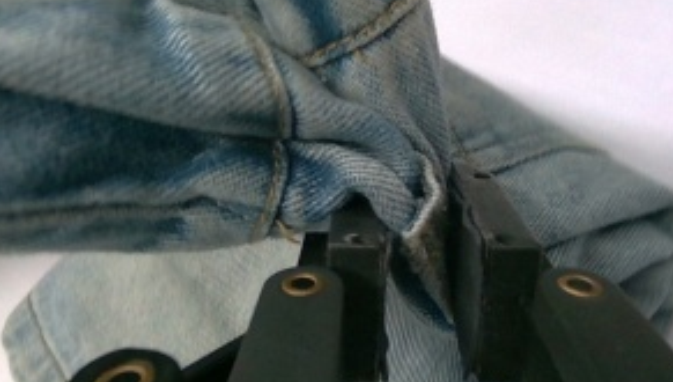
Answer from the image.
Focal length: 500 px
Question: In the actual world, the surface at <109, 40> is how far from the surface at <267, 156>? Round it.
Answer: 3 centimetres

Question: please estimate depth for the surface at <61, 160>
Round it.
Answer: 8 centimetres

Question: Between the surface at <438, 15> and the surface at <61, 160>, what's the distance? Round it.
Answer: 20 centimetres

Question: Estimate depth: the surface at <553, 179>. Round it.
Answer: 13 centimetres

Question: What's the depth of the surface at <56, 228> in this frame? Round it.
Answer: 9 centimetres

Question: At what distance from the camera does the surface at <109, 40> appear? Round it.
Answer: 8 centimetres

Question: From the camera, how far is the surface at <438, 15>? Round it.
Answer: 24 centimetres

